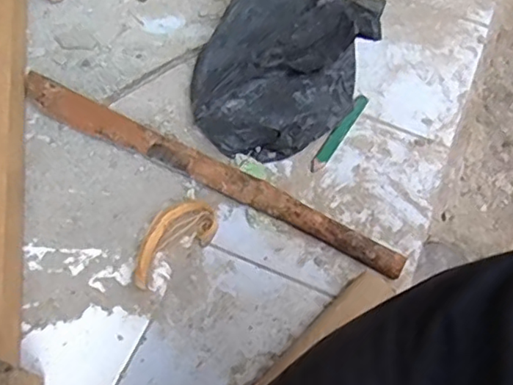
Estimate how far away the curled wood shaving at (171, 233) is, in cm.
51.8
